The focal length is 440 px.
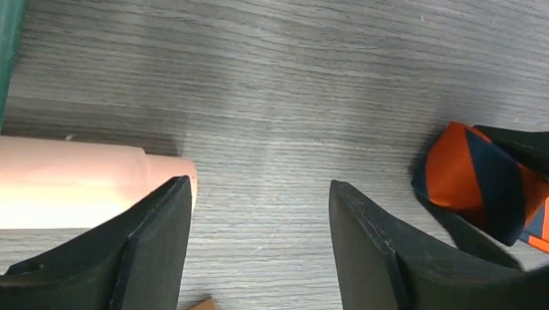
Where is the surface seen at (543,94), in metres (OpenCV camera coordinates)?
(0.161, -0.036, 0.259)

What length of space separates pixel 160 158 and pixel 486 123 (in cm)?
18.5

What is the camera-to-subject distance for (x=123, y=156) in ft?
0.525

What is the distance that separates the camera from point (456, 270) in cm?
6.9

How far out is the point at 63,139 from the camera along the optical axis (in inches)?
6.26

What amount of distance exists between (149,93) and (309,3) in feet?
0.259

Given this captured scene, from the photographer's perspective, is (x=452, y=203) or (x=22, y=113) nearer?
(x=22, y=113)

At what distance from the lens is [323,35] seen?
19.4cm

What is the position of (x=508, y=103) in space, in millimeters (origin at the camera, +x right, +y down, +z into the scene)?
(135, -30, 251)

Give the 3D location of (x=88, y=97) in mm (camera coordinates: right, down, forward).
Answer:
(-73, -22, 167)

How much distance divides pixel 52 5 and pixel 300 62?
0.102 metres

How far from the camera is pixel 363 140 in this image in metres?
0.222

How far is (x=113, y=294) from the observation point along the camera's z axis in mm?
75

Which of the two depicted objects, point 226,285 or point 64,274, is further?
point 226,285

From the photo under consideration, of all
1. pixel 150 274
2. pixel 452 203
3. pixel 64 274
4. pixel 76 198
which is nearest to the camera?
pixel 64 274

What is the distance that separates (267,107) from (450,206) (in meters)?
0.102

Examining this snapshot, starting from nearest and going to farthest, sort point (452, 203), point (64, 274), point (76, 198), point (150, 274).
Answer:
point (64, 274) < point (150, 274) < point (76, 198) < point (452, 203)

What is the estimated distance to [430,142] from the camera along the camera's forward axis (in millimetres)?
239

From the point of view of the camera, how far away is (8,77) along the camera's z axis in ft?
0.270

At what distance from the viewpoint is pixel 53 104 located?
16.3 centimetres

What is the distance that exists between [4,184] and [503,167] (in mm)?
208

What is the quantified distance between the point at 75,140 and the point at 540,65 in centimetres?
25.1
